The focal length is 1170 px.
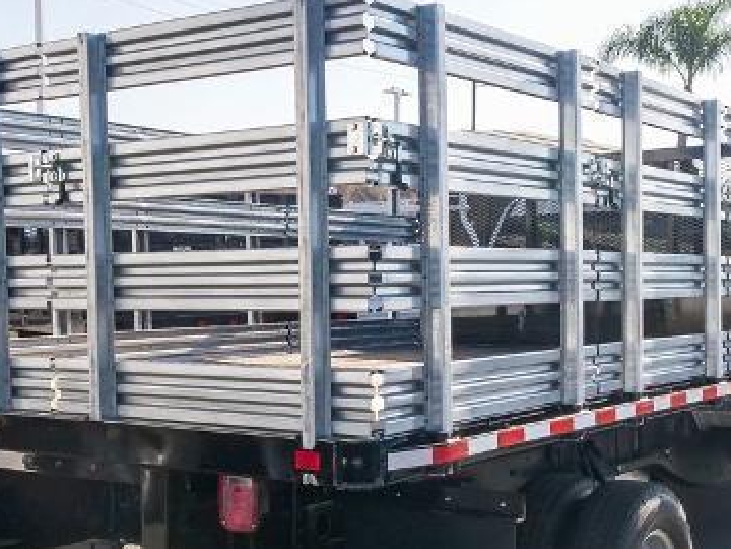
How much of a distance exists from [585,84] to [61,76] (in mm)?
1772

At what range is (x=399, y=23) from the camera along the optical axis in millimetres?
3341

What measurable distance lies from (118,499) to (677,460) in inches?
106

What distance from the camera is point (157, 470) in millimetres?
3834

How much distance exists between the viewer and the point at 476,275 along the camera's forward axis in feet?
11.5

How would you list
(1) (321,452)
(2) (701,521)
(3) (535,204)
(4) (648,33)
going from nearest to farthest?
(1) (321,452), (3) (535,204), (2) (701,521), (4) (648,33)

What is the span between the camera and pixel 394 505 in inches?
149

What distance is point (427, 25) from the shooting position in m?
3.39

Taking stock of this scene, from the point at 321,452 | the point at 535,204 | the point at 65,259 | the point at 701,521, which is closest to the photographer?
the point at 321,452

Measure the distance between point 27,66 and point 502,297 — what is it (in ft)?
5.66

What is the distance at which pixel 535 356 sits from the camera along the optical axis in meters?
3.85

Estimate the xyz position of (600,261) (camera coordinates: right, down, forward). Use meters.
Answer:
(0.83, -0.05, 4.15)

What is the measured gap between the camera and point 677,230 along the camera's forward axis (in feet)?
16.9

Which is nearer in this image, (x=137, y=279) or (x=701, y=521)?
(x=137, y=279)

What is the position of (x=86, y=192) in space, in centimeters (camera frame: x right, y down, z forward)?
(-87, -25, 366)

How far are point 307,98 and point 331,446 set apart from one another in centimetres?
95

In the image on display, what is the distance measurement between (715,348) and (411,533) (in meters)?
1.85

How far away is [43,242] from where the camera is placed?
9178 millimetres

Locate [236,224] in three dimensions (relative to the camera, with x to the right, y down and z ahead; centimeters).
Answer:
(-66, -25, 602)

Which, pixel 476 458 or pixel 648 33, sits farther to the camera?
pixel 648 33

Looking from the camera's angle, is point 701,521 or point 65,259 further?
point 701,521

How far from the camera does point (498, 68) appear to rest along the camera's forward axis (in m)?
3.72

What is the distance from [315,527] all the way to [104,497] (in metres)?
0.82
